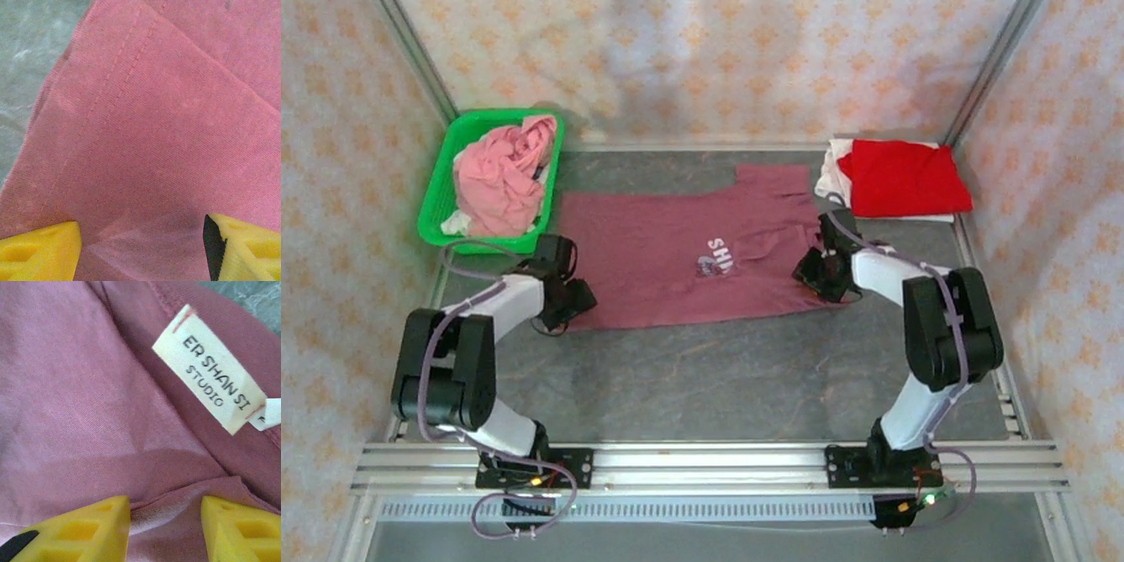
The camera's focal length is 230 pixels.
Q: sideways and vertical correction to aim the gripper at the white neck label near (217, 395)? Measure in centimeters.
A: right 1.6 / up 4.7
